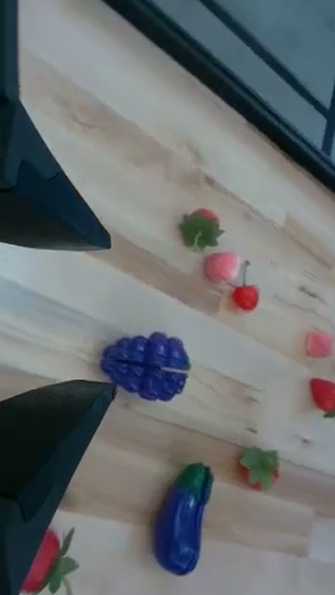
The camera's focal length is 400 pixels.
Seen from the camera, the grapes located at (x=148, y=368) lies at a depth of 0.280 m.
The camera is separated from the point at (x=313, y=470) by 0.412 m.
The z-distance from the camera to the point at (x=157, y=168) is 0.352 m.
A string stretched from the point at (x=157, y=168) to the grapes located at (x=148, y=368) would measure 0.181 m.
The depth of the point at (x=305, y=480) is 0.404 m.
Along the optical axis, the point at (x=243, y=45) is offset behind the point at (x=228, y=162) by 1.339 m.
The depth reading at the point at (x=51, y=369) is 0.281 m.
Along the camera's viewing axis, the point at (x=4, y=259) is 0.272 m out.
